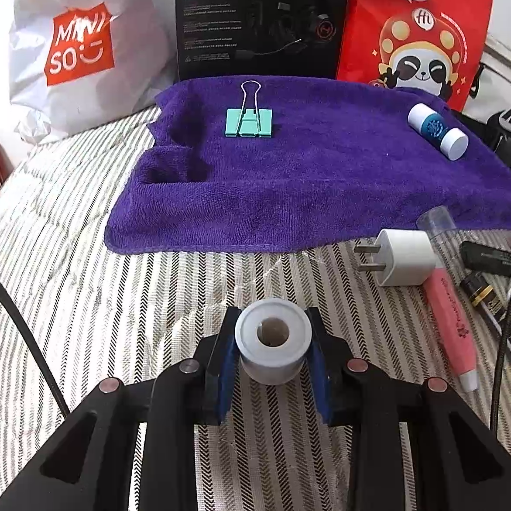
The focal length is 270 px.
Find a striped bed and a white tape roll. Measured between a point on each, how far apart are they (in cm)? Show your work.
Striped bed: pixel (71, 293), depth: about 12.8 cm
White tape roll: pixel (272, 338), depth: about 10.4 cm
Gap across the image: about 12.2 cm
Depth gap = 12.8 - 10.4 = 2.4 cm
Straight-line distance = sqrt(gap across the image^2 + depth gap^2) = sqrt(12.2^2 + 2.4^2) = 12.4 cm
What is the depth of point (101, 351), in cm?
11.0
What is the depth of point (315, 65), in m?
0.289
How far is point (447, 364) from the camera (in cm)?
11.3
